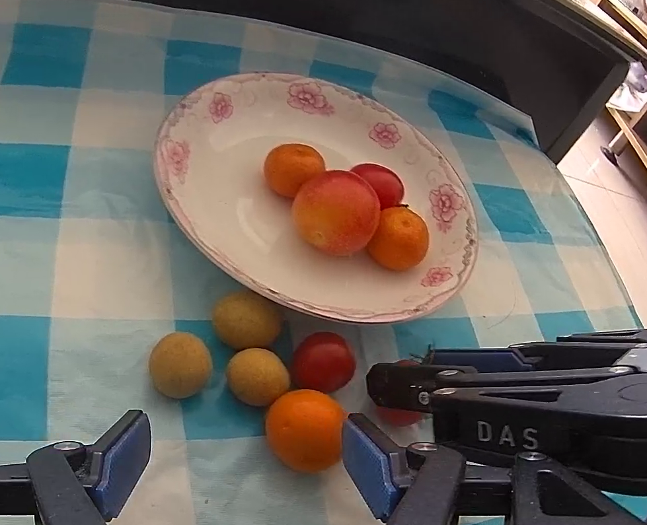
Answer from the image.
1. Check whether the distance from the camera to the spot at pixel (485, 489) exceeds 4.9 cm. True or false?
true
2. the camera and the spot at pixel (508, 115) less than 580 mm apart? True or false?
true
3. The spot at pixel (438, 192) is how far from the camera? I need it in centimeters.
30.5 cm
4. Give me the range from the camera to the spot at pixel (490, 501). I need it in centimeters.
8.8 cm
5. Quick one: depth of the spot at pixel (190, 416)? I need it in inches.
7.5 in
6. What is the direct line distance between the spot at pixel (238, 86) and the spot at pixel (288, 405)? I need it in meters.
0.199 m
